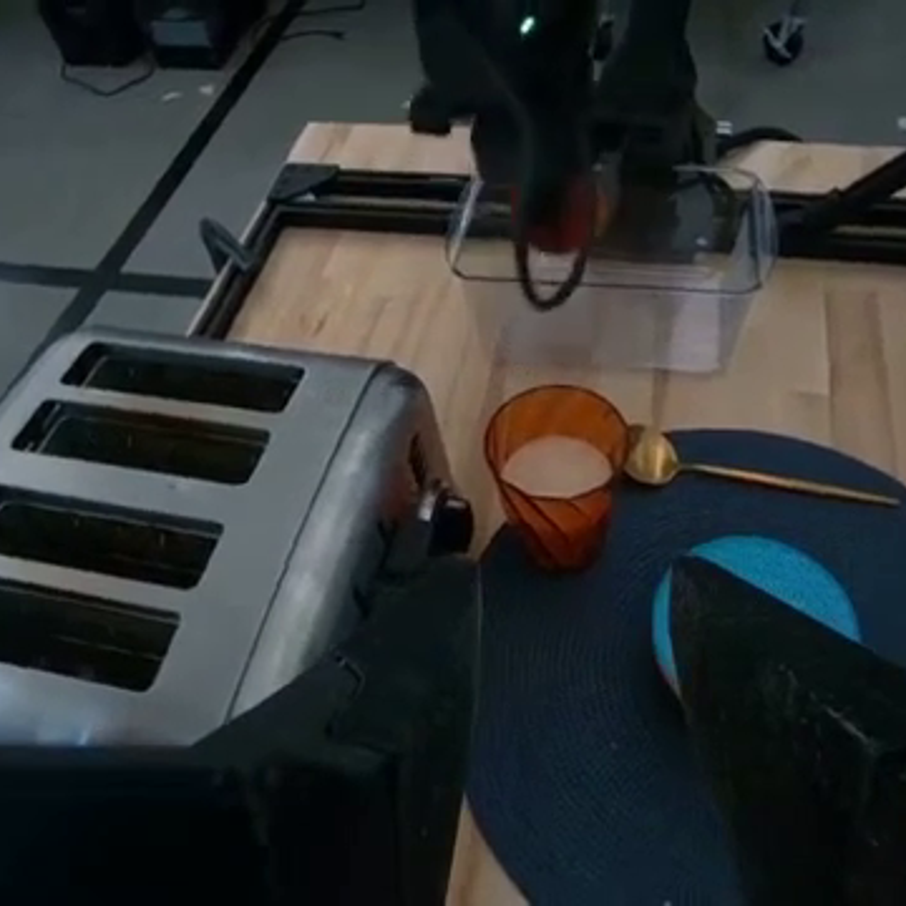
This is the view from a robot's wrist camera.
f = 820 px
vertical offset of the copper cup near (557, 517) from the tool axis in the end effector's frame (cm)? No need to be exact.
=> 15 centimeters down
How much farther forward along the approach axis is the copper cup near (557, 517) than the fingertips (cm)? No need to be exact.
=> 36 centimeters
